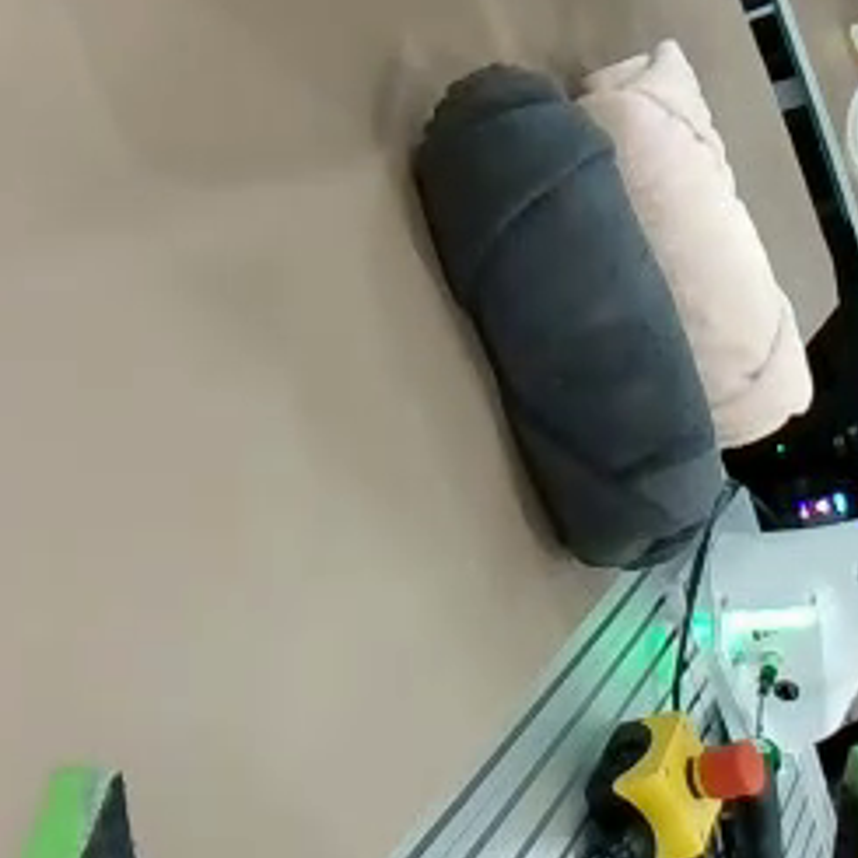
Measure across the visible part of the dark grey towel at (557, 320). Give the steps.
True size ≈ 7.7 cm
Edges: (489, 348), (665, 278)
Size in the image = sqrt((665 - 489)^2 + (348 - 278)^2) = 189 px
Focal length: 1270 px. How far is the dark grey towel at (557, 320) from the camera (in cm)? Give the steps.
Distance from the camera = focal length * true size / size in the image = 1270 * 7.7 / 189 = 51.7 cm
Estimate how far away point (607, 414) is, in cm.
49.8
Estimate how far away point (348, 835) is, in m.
0.38
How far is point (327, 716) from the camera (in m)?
0.38
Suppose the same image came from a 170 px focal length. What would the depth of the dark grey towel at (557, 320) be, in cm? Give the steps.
Distance from the camera = focal length * true size / size in the image = 170 * 7.7 / 189 = 6.9 cm
